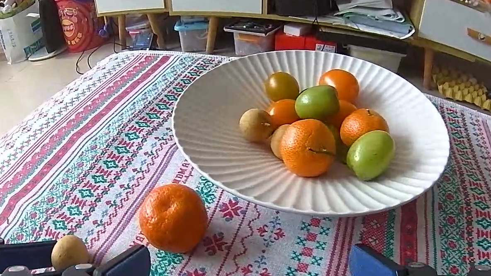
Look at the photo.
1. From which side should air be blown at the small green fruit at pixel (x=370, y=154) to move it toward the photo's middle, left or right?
Right.
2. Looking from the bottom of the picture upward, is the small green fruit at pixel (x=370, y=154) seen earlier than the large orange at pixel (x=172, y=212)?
No.
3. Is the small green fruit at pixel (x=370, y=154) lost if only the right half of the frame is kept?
No.
